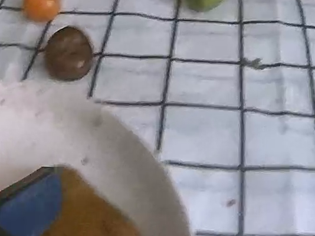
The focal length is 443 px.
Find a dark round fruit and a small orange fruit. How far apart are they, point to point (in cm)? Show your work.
Dark round fruit: at (68, 54), depth ~ 26.5 cm
Small orange fruit: at (41, 1), depth ~ 29.7 cm
Difference in the image plane ~ 5.0 cm
Depth difference = 29.7 - 26.5 = 3.2 cm
Distance = sqrt(difference in the image plane**2 + depth difference**2) = sqrt(5.0**2 + 3.2**2) = 5.9 cm
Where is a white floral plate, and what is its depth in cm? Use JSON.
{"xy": [2, 121], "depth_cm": 22.6}
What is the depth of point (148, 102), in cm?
26.4
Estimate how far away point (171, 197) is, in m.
0.189
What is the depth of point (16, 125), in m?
0.227
